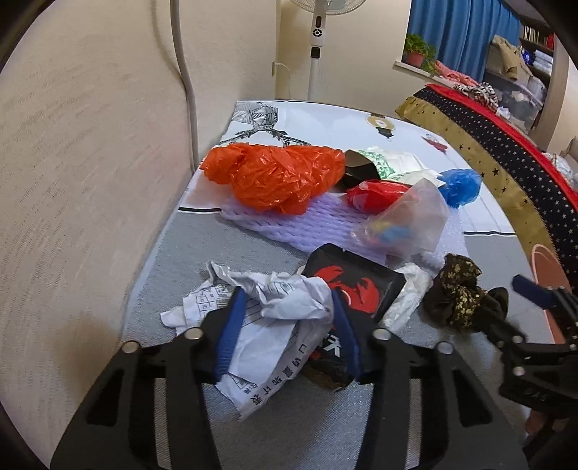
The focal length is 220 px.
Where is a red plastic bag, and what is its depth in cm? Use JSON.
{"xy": [267, 176], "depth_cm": 15.3}
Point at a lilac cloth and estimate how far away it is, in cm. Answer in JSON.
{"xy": [328, 221], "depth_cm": 18.8}
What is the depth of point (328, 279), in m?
0.14
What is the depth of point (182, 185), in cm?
21.1
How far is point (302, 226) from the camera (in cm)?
17.8
